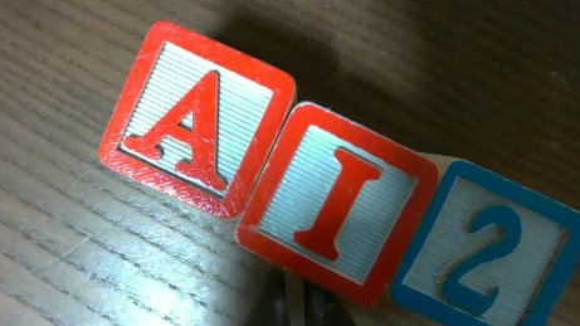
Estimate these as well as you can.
the point at (298, 325) depth (from camera) (cm): 11
the point at (181, 76) depth (from camera) (cm): 8
the cube at (198, 120) depth (from camera) (cm): 8
the point at (349, 108) depth (from camera) (cm): 10
